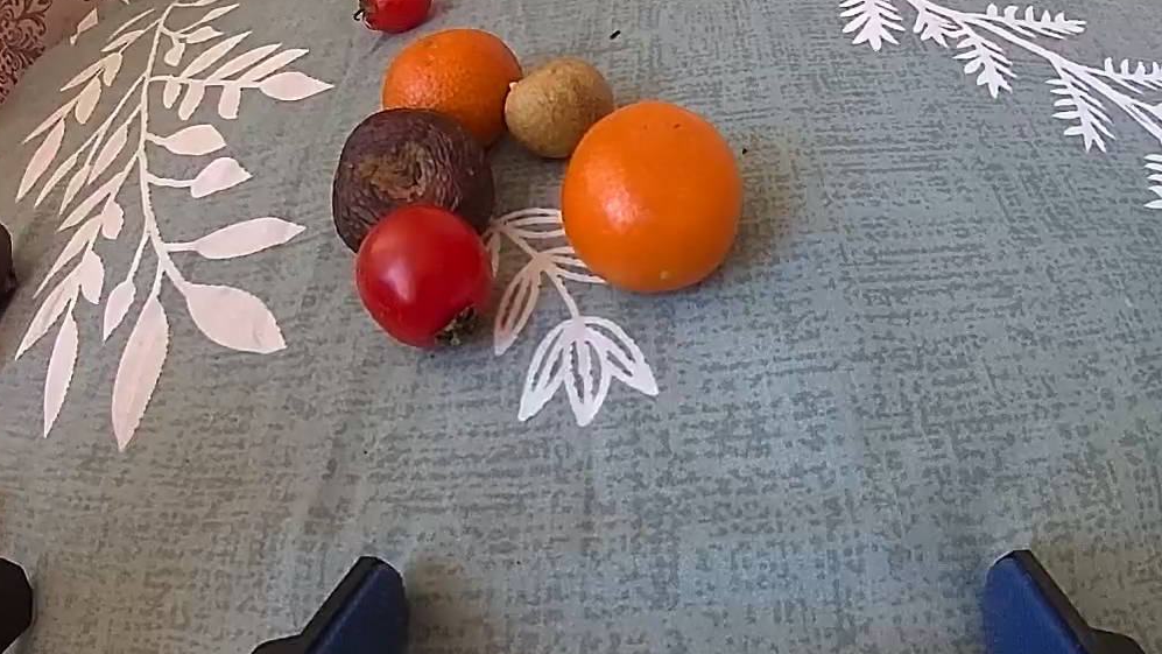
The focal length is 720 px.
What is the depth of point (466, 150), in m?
0.153
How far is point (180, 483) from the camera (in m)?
0.128
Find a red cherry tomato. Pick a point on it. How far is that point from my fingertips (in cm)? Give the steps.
Where the fingertips would meet: pixel (693, 562), depth ≈ 12.9 cm
Red cherry tomato: pixel (420, 271), depth ≈ 13.2 cm
Ahead = object depth − fingertip depth = 13.2 − 12.9 = 0.3 cm
Right of the fingertips ≈ -5.3 cm
Down from the fingertips ≈ -5.5 cm
Total distance = √(ahead² + right² + down²) = √(0.3² + (-5.3)² + (-5.5)²) = 7.6 cm
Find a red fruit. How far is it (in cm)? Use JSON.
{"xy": [394, 2], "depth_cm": 22.8}
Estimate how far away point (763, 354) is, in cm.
13.9
